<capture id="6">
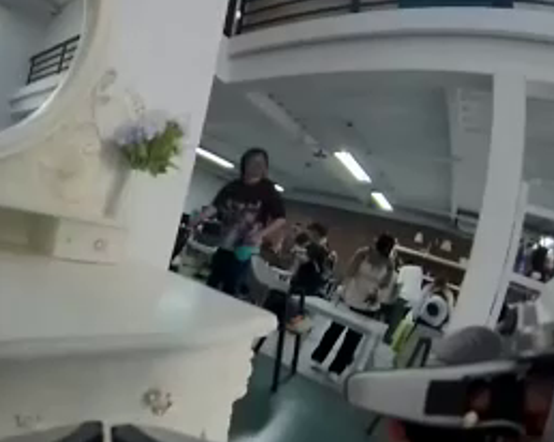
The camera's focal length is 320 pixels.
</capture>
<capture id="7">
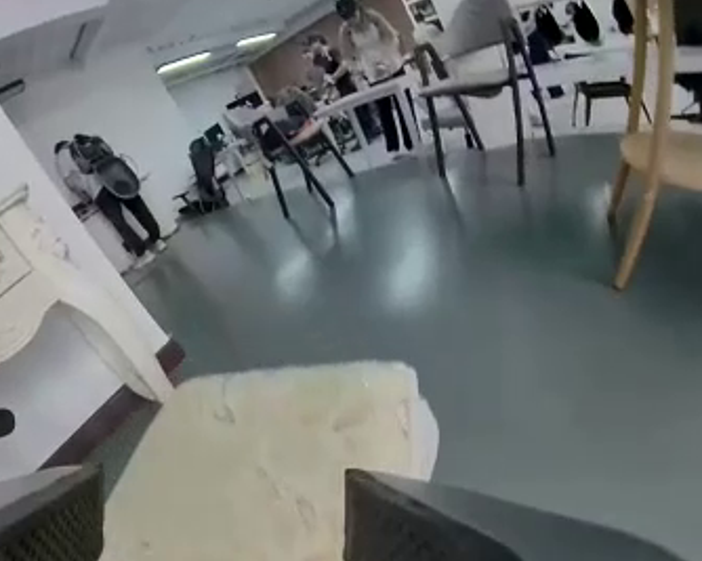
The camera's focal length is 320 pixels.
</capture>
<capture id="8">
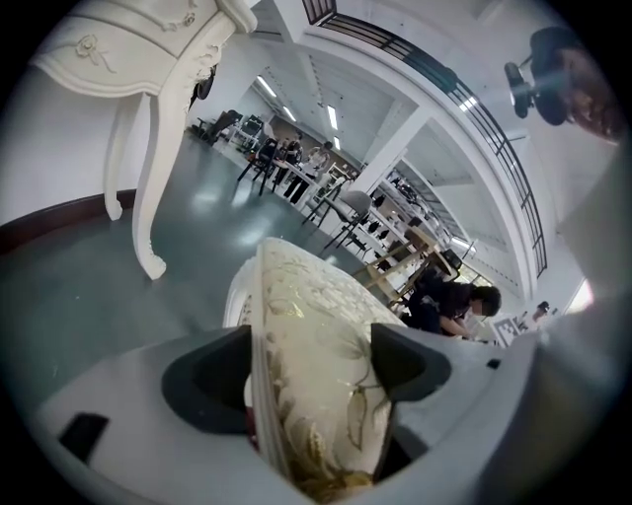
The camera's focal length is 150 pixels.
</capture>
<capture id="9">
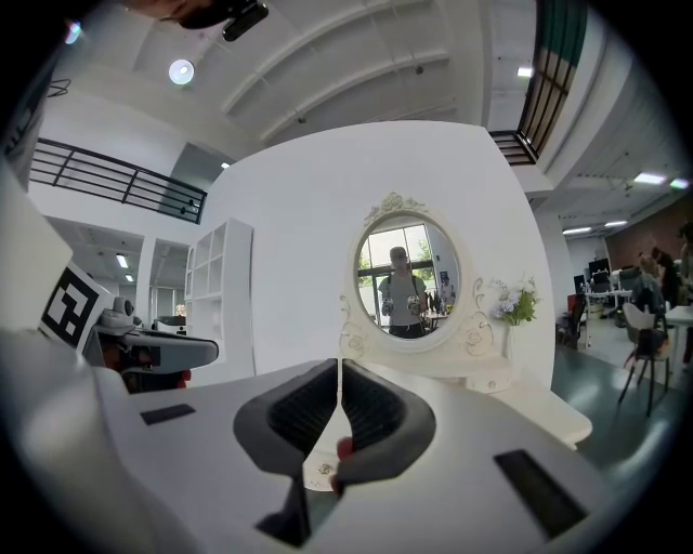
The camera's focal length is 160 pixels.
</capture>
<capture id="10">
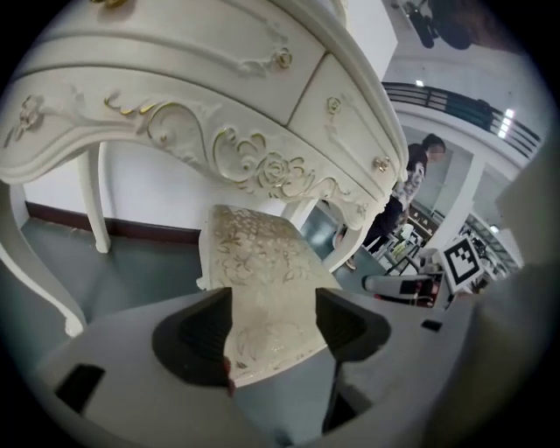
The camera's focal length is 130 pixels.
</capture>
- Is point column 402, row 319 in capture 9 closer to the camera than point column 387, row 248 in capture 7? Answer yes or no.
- yes
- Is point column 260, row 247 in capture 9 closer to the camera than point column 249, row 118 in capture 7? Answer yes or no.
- yes
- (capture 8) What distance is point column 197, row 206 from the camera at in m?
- ~0.83 meters
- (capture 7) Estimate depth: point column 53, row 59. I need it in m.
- ~2.14 meters
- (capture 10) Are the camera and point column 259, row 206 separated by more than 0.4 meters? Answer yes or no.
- yes
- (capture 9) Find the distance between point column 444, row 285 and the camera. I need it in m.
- ~0.61 meters
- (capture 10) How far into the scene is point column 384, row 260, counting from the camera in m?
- ~2.23 meters
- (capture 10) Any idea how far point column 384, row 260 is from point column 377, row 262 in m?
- ~0.64 meters
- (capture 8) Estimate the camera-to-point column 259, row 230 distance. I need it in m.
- ~1.12 meters
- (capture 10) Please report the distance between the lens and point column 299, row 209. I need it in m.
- ~0.73 meters
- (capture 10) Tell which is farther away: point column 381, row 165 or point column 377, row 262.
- point column 377, row 262
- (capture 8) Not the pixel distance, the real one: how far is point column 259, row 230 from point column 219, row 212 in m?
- ~0.32 meters
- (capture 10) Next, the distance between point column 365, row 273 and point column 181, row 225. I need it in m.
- ~1.81 meters
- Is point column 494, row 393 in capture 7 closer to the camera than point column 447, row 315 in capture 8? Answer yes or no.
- yes
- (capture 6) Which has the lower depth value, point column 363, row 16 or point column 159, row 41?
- point column 159, row 41
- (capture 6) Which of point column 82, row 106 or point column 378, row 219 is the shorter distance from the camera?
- point column 82, row 106
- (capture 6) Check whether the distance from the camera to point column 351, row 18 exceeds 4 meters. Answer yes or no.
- no
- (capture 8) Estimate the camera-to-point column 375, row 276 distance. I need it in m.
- ~1.10 meters
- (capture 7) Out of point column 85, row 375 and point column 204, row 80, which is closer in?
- point column 85, row 375
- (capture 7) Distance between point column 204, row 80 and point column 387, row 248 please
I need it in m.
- ~5.90 meters
